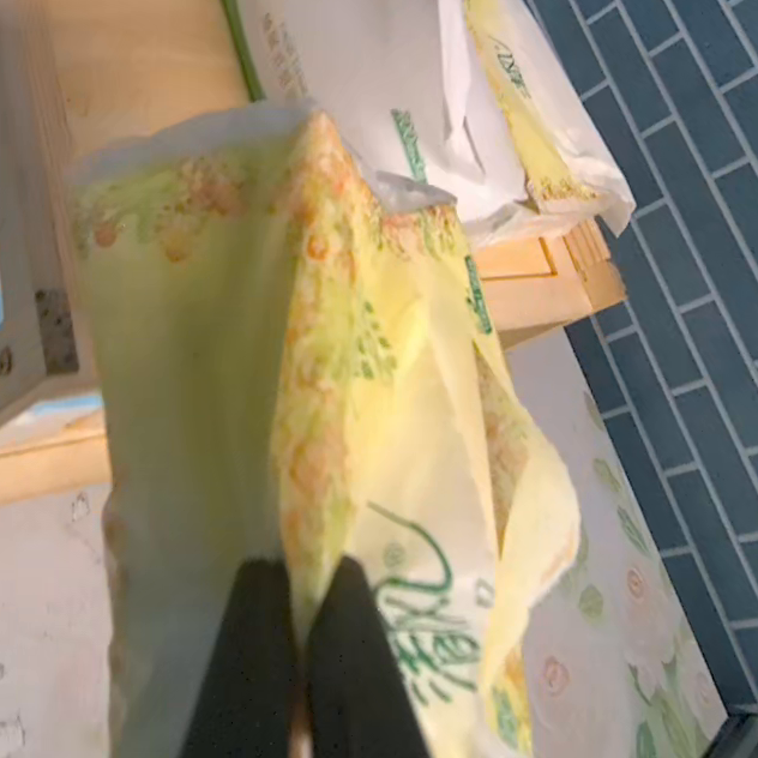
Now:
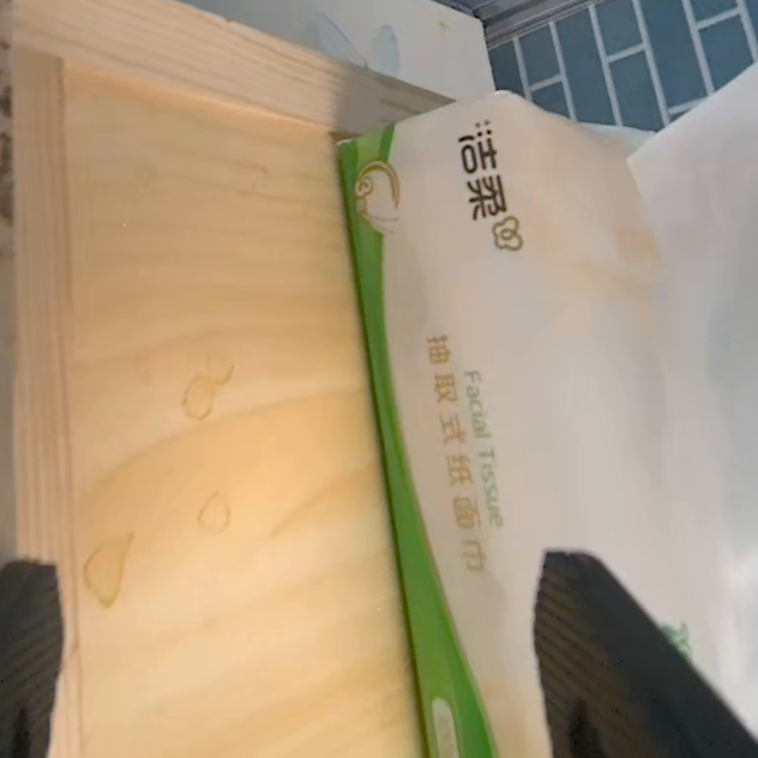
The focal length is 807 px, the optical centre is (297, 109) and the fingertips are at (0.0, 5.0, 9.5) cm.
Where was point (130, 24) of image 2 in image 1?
out of view
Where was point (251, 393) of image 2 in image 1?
[158, 53]
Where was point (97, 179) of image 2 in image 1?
out of view
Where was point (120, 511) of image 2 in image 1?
[83, 83]
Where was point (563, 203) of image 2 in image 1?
out of view
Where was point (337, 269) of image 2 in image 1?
[214, 8]
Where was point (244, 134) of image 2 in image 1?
out of view
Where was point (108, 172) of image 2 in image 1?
out of view
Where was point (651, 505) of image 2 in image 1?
[382, 57]
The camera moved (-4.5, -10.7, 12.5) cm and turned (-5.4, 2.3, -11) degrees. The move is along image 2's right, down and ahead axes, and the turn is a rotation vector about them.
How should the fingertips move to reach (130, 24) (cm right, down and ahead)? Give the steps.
In image 1: out of view, so can't triangulate
Estimated depth ≈ 15.9 cm
Right of the camera = (x - centre x) * depth / focal length = (130 - 297) * 15.9 / 807 = -3.3 cm
Down from the camera = (y - centre y) * depth / focal length = (24 - 109) * 15.9 / 807 = -1.7 cm
Offset = (right, down, depth) - fingertips = (-3.3, -1.7, 15.9) - (0.0, 5.0, 9.5) = (-3.3, -6.7, 6.4) cm
Between the fingers? no
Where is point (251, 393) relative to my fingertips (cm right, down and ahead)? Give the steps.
In image 1: (158, 53)
Lens distortion: small
With the camera's turn undone = (158, 53) rotated by (5.4, -2.3, 11) degrees = (144, -54)
Disparity in y = -54 - 393 = -447 px
Pixels from centre = -54 - 109 = -163 px
Depth = (focal length * move down - pixels from centre * move ahead) / disparity = (807 * (-10.7) - (-163) * 12.5) / (-447) = (-8634.9 - (-2037.5)) / (-447) = -6597.4 / (-447) = 14.8 cm
Right of the camera ≈ -0.8 cm
Down from the camera ≈ 4.8 cm
Offset = (right, down, depth) - fingertips = (-0.8, 4.8, 14.8) - (0.0, 5.0, 9.5) = (-0.8, -0.2, 5.3) cm
Between the fingers? no
